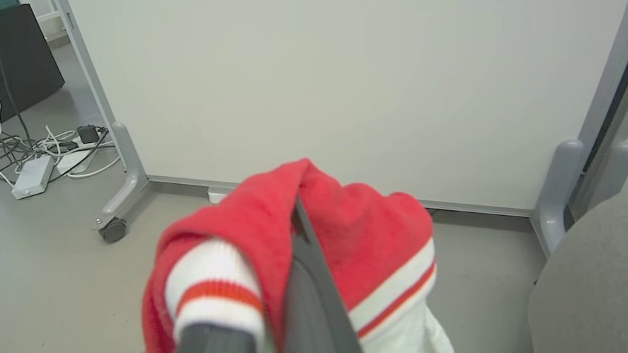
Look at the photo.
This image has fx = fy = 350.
Q1. which one is more distant the spot at x=555, y=72 or the dark computer case near x=0, y=55
Format: JSON
A1. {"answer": "dark computer case near x=0, y=55"}

Q2. which one is more distant the spot at x=472, y=196 or the spot at x=595, y=226
Format: JSON
A2. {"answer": "spot at x=472, y=196"}

Q3. which one is more distant the spot at x=386, y=37 or the spot at x=13, y=18
Format: JSON
A3. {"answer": "spot at x=13, y=18"}

Q4. which one is more distant the spot at x=499, y=107 or the spot at x=10, y=132
Format: JSON
A4. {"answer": "spot at x=10, y=132"}

Q5. Report the point-to-point distance between the dark computer case near x=0, y=55 and the spot at x=10, y=132. (in centimetres) Format: JSON
A5. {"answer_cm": 39.0}

Q6. Report the point-to-point distance between the spot at x=13, y=18 and the spot at x=555, y=72. (in centimetres) Format: JSON
A6. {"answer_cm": 216.5}

Q7. what's the real distance the spot at x=386, y=37 to the spot at x=499, y=107
(in centimetres) Format: JSON
A7. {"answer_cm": 22.7}

